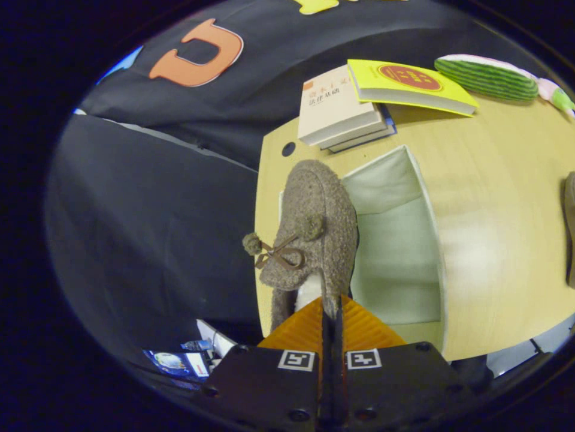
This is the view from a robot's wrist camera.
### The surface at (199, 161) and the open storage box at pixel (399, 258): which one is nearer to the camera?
The open storage box at pixel (399, 258).

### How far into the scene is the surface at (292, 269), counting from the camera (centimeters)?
13.5 cm.

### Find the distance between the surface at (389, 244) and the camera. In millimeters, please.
298 mm.

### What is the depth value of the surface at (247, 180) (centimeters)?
100.3 cm.

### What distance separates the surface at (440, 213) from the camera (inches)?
9.8 in.

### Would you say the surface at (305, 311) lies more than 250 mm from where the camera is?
No.

